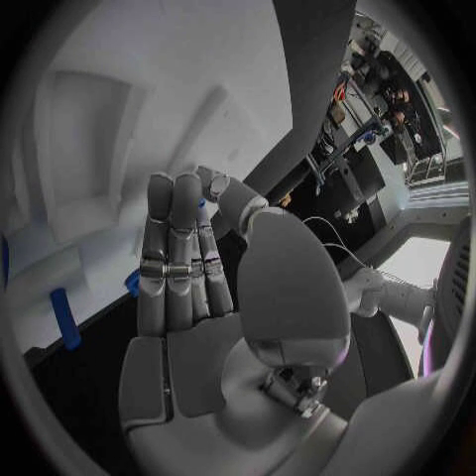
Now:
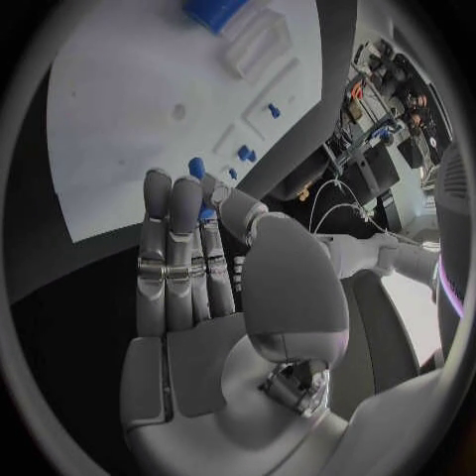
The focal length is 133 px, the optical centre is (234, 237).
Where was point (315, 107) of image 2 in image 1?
[285, 138]
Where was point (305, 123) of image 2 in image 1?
[273, 158]
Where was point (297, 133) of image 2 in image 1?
[262, 171]
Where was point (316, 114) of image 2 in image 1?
[288, 144]
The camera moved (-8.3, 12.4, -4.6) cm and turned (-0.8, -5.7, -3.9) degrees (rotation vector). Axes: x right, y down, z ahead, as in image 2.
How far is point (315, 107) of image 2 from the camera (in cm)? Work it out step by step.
Match in image 1: (285, 138)
Lens distortion: too large to triangulate
Depth by eye ≈ 23.5 cm
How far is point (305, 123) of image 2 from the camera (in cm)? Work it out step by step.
Match in image 1: (273, 158)
Lens distortion: too large to triangulate
Depth by eye ≈ 28.6 cm
